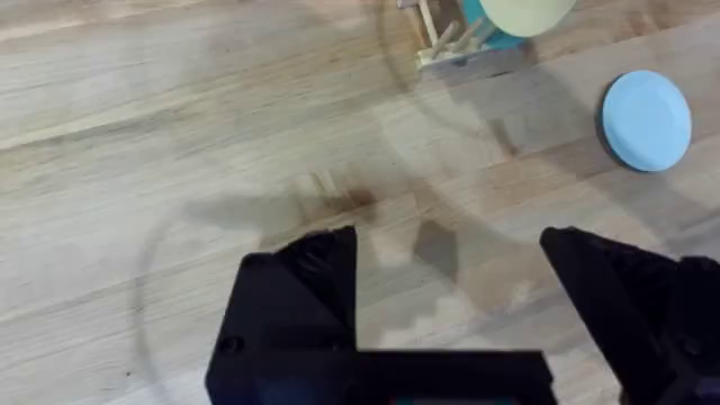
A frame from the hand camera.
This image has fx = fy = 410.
1. Along the viewing direction, how far away is the point at (71, 110)? Answer in a sentence.
I'd say 35.7 cm.
2. the depth at the point at (461, 110)? Tell me briefly.
Close to 42.5 cm.
3. What's the distance from my viewpoint to the point at (349, 197)? Answer in a sentence.
The camera is 39.6 cm from the point at (349, 197).
